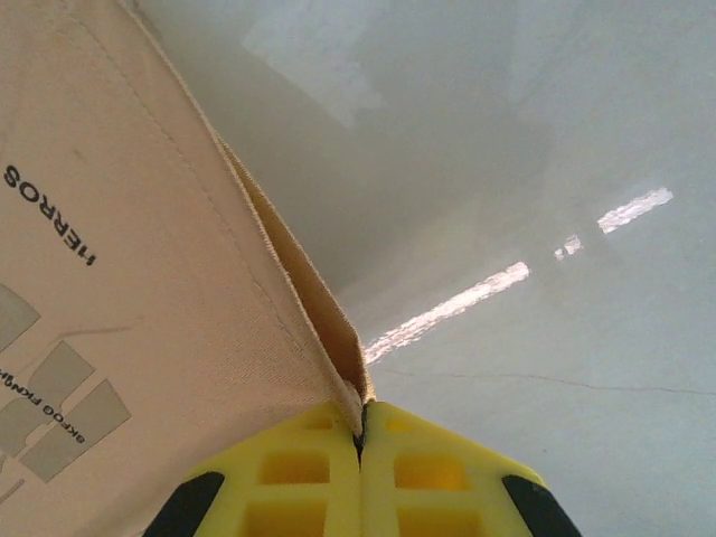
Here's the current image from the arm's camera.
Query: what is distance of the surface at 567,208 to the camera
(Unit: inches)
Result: 4.3 inches.
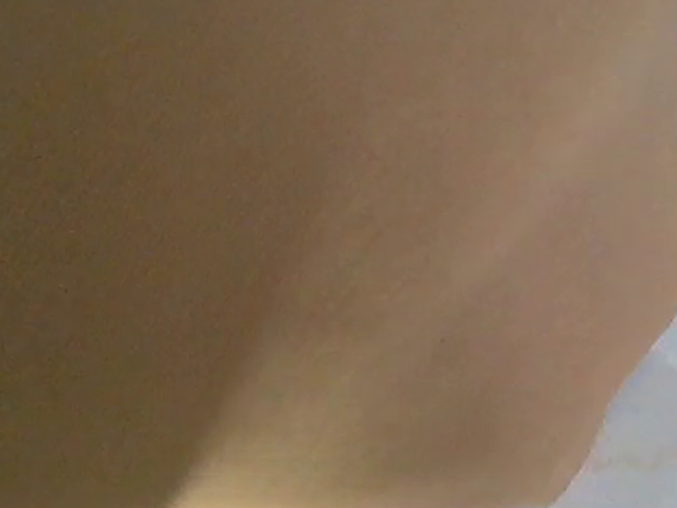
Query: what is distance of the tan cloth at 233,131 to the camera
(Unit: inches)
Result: 4.2 inches.
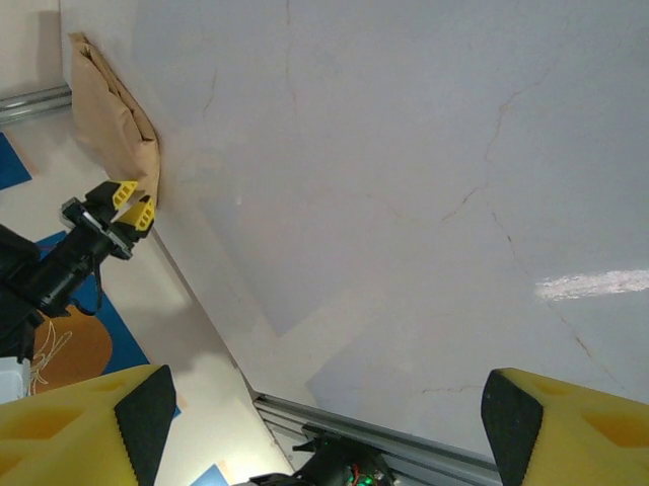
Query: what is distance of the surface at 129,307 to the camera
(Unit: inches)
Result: 30.3 inches.
